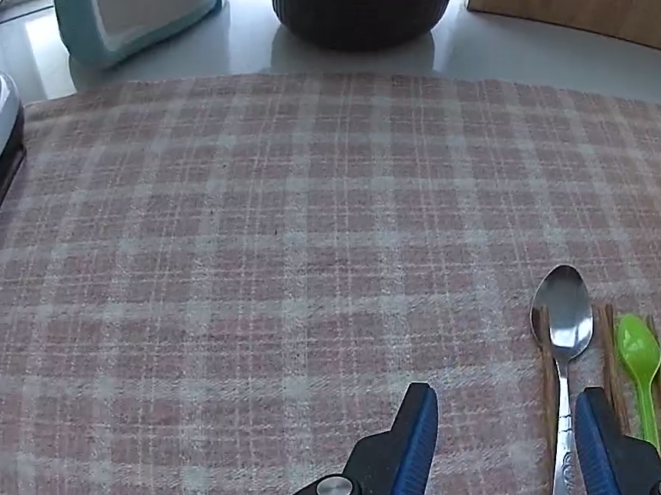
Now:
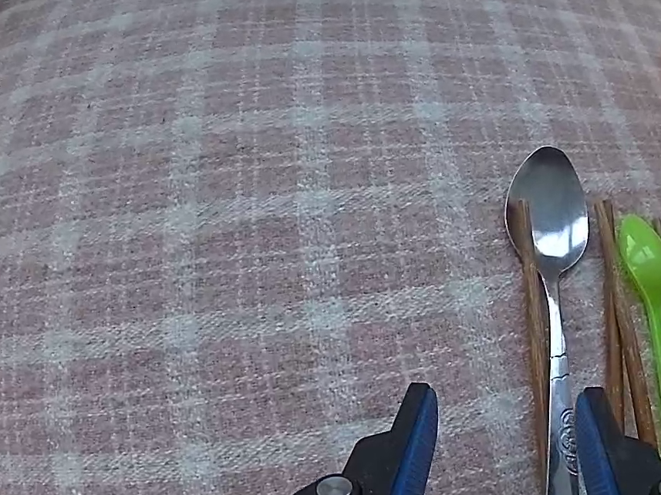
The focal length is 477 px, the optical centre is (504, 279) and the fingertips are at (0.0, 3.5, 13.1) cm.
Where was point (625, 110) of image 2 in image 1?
[629, 228]
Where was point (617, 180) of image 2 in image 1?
[618, 288]
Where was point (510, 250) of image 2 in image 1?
[534, 342]
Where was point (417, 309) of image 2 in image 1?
[466, 382]
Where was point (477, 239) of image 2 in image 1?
[510, 334]
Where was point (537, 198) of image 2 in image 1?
[554, 304]
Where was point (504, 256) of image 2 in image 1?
[529, 347]
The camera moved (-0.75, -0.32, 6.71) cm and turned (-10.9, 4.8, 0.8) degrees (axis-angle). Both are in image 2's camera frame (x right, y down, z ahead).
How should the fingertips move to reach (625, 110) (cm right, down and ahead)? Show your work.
Same point in image 1: (629, 228)
Lens distortion: too large to triangulate
Depth by eye: about 23.1 cm
Right of the camera: about 6.3 cm
Down from the camera: about -8.8 cm
From the fingertips = (right, down, depth) - fingertips = (6.3, -8.8, 23.1) - (0.0, 3.5, 13.1) = (6.3, -12.3, 10.0) cm
Between the fingers? no
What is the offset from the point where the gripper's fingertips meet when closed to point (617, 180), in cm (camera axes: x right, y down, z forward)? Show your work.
Same point in image 1: (618, 288)
Lens distortion: small
Corrected for the turn = (618, 288) rotated by (10.9, -4.8, -0.8) degrees = (577, 196)
Parallax in x = 577 - 617 = -40 px
Pixels from centre = 577 - 504 = 73 px
Depth = (focal length * move right - pixels from centre * move ahead) / parallax = (477 * (-0.75) - 73 * 6.71) / (-40) = (-357.75 - 489.83) / (-40) = -847.58 / (-40) = 21.2 cm
Right of the camera: about 5.2 cm
Down from the camera: about -4.5 cm
From the fingertips = (right, down, depth) - fingertips = (5.2, -4.5, 21.2) - (0.0, 3.5, 13.1) = (5.2, -8.0, 8.1) cm
Between the fingers? no
